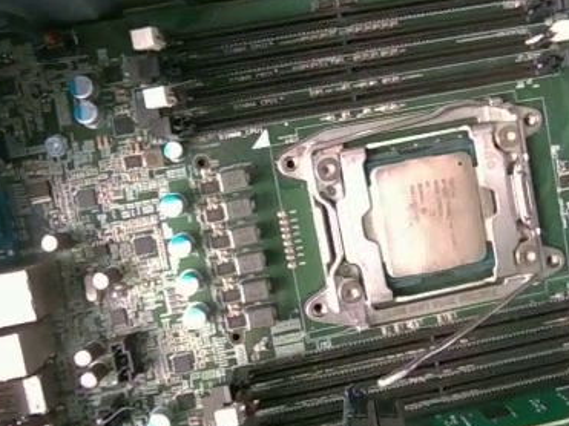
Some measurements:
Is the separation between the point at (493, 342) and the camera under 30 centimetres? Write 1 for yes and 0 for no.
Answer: 1
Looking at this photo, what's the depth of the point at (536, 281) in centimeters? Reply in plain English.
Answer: It's about 23.1 centimetres away.
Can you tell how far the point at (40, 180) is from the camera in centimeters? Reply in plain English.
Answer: Approximately 23.1 centimetres.
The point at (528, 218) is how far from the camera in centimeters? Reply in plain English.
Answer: Roughly 22.7 centimetres.
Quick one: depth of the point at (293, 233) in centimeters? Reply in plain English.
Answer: 23.2 centimetres or so.
